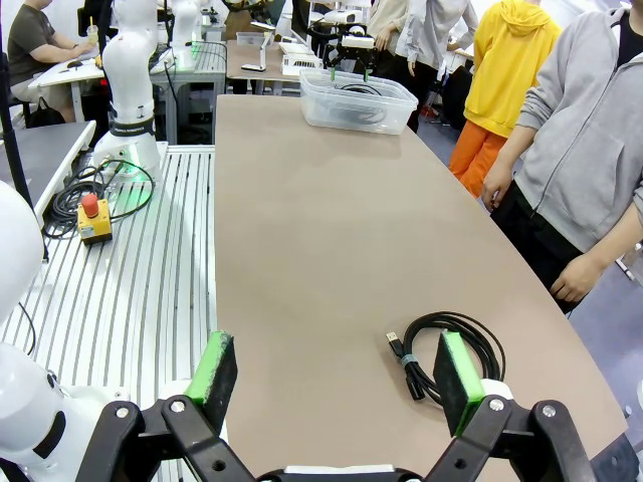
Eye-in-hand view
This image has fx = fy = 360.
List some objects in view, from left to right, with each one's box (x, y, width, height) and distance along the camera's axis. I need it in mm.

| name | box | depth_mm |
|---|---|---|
| black bag | [27, 96, 38, 33] | 1486 |
| white desk | [29, 59, 75, 64] | 1489 |
| coiled black cable | [43, 160, 113, 79] | 711 |
| clear plastic bin | [236, 32, 38, 15] | 2381 |
| clear plastic bin | [300, 68, 118, 67] | 928 |
| coiled black cable | [336, 83, 46, 13] | 1072 |
| coiled black cable | [387, 311, 118, 94] | 498 |

